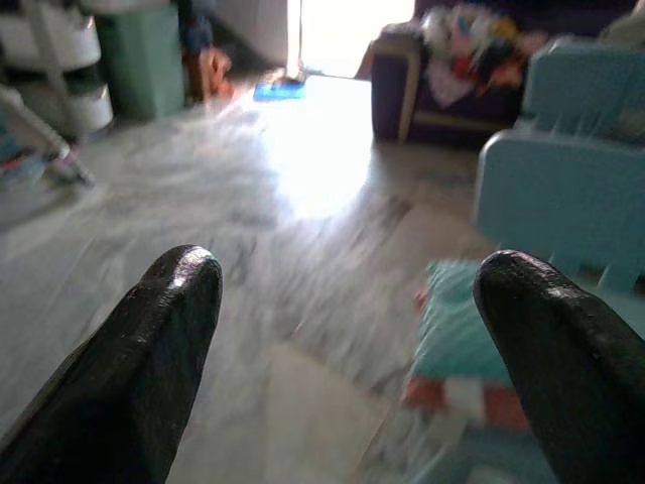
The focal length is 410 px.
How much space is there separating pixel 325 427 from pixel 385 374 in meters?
0.207

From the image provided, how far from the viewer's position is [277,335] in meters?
1.122

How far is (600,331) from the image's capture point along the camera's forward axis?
0.067 metres

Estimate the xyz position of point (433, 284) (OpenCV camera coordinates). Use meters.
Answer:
(0.184, 0.072, 0.705)

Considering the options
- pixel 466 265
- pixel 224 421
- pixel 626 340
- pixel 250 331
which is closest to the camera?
pixel 626 340

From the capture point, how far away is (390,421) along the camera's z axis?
94.6 centimetres

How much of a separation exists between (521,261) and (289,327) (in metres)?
1.088

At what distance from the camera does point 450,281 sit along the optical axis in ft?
2.247

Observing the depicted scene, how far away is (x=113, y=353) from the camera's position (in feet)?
0.202

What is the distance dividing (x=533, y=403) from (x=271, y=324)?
110.3 cm

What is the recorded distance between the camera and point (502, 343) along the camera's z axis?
9.4 cm

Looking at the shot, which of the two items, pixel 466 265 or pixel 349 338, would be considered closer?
pixel 466 265

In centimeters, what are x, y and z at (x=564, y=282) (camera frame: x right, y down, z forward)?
(4.6, 0.8, 7.9)

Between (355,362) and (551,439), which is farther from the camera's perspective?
(355,362)

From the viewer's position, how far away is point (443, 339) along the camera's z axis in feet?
1.956

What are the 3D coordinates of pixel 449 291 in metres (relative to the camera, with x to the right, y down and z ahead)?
(0.200, 0.080, 0.666)

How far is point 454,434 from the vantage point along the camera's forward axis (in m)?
0.627

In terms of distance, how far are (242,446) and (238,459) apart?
0.027 metres

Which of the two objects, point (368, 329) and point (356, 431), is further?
point (368, 329)

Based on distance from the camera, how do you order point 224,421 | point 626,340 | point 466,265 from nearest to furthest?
point 626,340
point 466,265
point 224,421

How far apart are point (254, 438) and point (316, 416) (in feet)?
0.476

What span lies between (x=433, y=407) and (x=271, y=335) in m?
0.596

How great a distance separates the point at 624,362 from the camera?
62 millimetres
